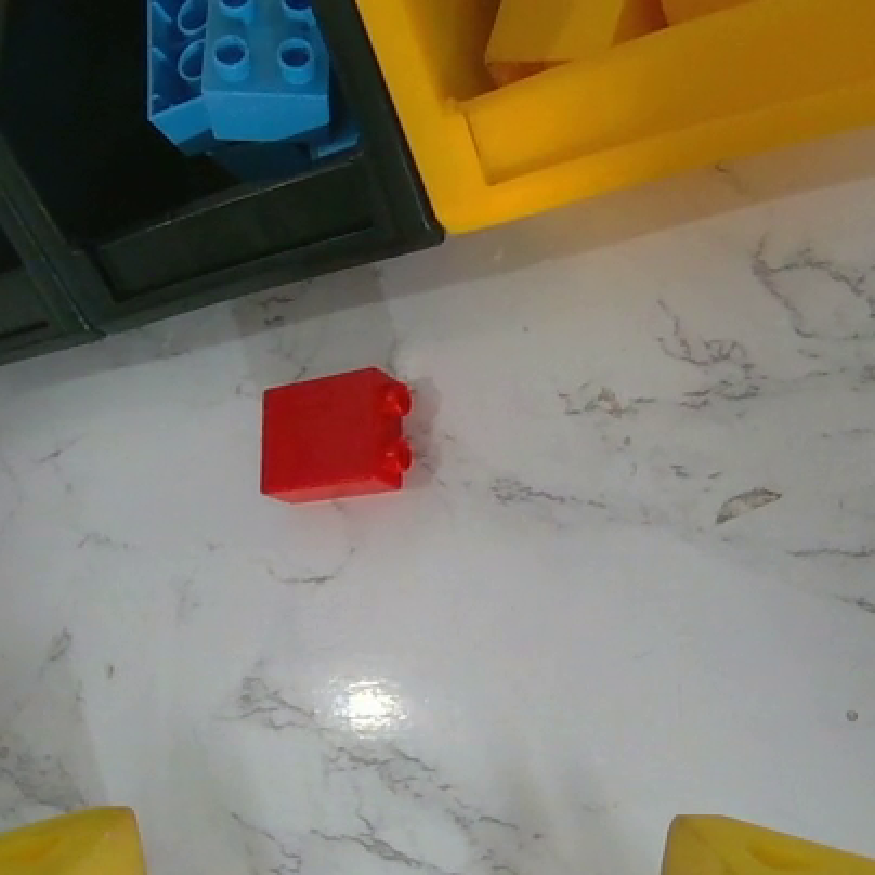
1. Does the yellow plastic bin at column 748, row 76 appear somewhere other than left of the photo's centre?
Yes
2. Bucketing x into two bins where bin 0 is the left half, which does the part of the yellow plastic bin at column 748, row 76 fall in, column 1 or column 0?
Column 1
